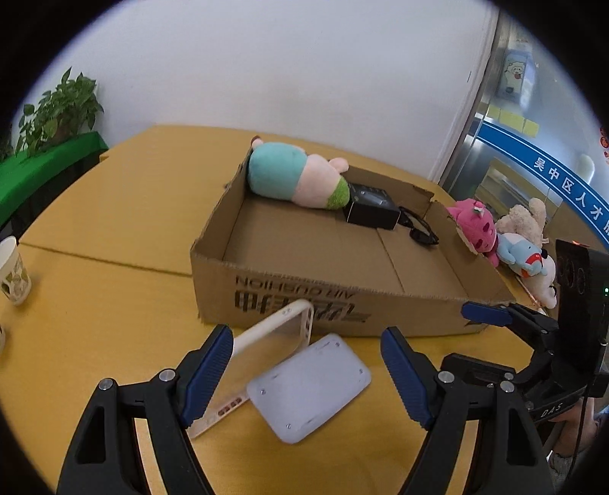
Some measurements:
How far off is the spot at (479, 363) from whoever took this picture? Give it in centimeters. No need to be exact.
11 centimeters.
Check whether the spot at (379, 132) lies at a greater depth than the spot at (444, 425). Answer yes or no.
Yes.
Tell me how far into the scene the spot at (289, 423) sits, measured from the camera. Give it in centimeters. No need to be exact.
15 centimeters.
